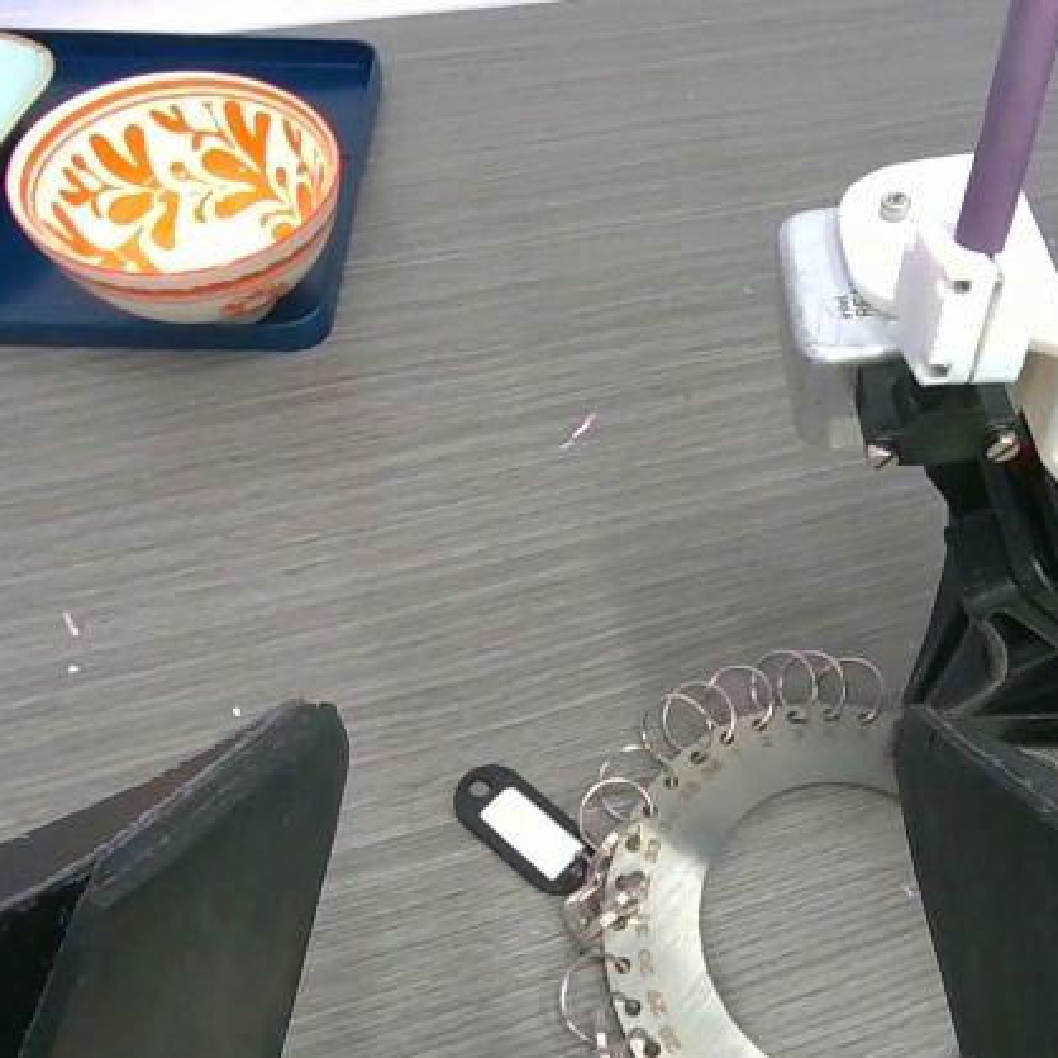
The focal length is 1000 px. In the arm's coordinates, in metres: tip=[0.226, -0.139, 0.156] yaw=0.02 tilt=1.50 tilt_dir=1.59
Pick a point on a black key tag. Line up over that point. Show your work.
Black key tag: at (525, 828)
Where the gripper would land: (598, 990)
Error right in the image: about -0.022 m
Error up in the image: about 0.043 m
Image right, in the arm's axes = (cos(yaw), sin(yaw)) = (cos(0.02), sin(0.02)) = (1.000, 0.020)
Image up, in the arm's axes = (-sin(yaw), cos(yaw)) = (-0.020, 1.000)
Move = error right * image right + error up * image up = -0.022 * (1.000, 0.020) + 0.043 * (-0.020, 1.000) = (-0.023, 0.043) m
Goal = tip + move = (0.226, -0.139) + (-0.023, 0.043) = (0.203, -0.096) m
Length of the move = sqrt((-0.023)^2 + 0.043^2) = 0.049 m
Lined up to begin with (within 0.02 m)? 0.049 >= 0.02, so no
